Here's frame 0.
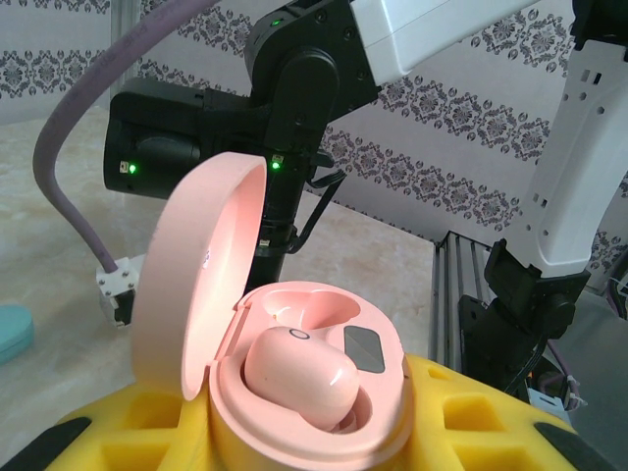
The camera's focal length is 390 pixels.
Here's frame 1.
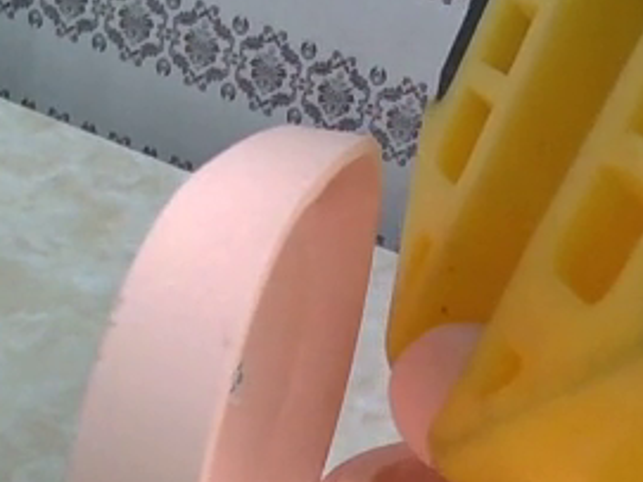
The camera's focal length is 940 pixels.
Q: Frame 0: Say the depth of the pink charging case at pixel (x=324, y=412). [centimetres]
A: roughly 6.9 cm
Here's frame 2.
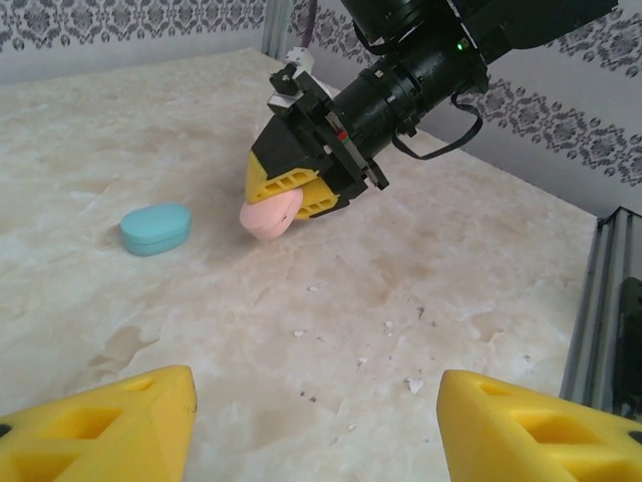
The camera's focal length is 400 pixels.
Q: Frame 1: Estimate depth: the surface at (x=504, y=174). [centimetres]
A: roughly 9.5 cm
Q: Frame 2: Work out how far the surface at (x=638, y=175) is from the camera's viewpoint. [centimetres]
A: roughly 59.2 cm
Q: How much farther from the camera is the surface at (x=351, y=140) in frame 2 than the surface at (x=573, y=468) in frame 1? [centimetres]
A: 21.3 cm
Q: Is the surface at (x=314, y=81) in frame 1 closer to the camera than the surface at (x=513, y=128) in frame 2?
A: no
